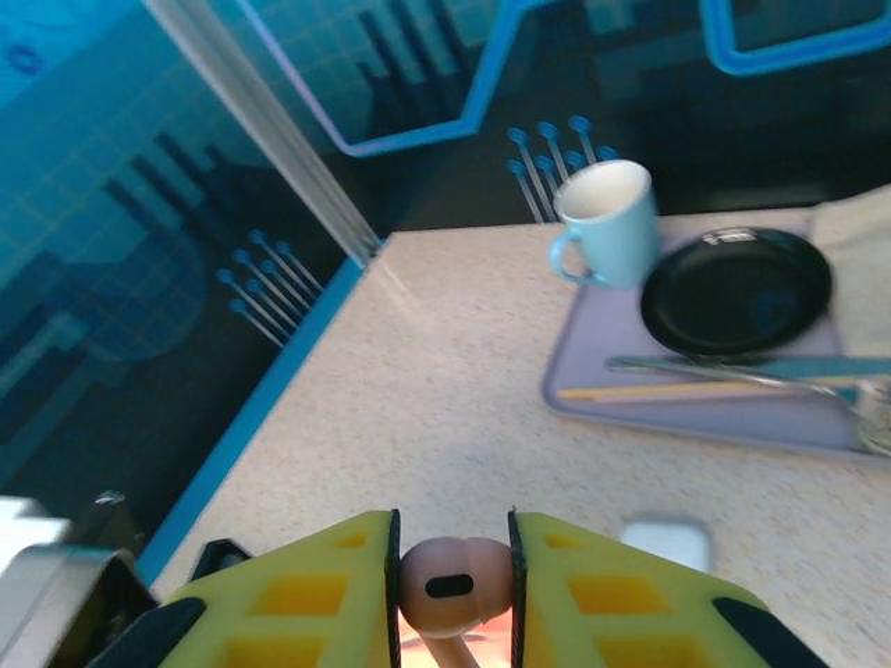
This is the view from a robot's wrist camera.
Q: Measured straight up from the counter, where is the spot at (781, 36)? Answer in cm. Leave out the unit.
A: 16
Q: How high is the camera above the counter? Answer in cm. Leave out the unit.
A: 40
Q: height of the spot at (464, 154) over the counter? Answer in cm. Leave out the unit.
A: 11
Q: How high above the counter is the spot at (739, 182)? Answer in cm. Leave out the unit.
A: 3
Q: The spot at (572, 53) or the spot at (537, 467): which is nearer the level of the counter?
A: spot at (537, 467)
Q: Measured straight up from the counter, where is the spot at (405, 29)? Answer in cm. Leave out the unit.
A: 26
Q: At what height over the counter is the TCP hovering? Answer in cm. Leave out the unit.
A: 32
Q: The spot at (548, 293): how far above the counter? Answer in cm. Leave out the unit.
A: 0
